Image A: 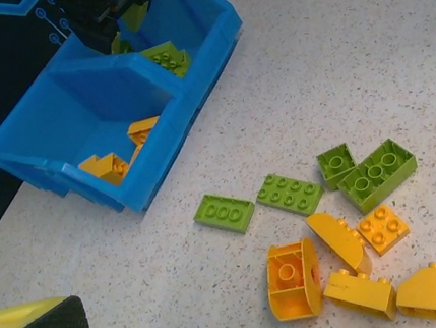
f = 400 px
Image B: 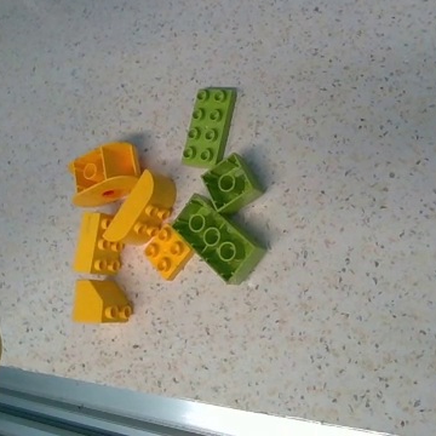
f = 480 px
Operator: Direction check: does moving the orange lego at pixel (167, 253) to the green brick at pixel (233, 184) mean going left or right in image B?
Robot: Right
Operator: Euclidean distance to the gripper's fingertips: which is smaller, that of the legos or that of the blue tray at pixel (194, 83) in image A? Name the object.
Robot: The legos
